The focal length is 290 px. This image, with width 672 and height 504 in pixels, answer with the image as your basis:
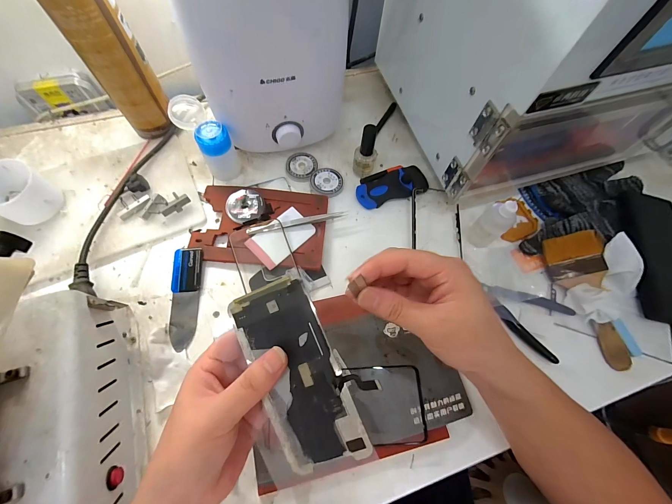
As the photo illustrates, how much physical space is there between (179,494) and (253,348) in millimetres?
94

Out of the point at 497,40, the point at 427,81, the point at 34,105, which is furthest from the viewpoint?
the point at 34,105

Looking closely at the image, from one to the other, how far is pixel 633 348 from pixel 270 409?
0.41 meters

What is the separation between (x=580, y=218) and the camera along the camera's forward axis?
37.1 centimetres

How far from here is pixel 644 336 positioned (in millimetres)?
346

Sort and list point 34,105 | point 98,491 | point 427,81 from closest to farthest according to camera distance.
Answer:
point 98,491 < point 427,81 < point 34,105

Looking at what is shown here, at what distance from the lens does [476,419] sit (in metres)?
0.31

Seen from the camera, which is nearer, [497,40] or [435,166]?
[497,40]

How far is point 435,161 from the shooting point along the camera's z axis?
39.3cm

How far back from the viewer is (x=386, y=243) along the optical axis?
38.3 centimetres

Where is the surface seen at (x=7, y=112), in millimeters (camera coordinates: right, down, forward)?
(-498, -211, 435)

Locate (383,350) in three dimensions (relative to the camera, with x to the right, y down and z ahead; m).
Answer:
(0.053, 0.111, 0.321)

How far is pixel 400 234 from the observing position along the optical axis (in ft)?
1.27

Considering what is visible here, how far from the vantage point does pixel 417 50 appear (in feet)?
1.21

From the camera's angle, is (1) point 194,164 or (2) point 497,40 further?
(1) point 194,164

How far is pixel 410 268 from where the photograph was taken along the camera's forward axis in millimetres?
212

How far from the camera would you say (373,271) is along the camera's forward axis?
21.1 centimetres

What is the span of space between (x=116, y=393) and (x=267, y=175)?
1.009 feet

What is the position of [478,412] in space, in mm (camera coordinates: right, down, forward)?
(155, 175, 312)

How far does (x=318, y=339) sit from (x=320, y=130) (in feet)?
1.01

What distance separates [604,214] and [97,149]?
2.364 ft

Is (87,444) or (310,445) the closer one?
(310,445)

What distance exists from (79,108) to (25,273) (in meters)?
0.38
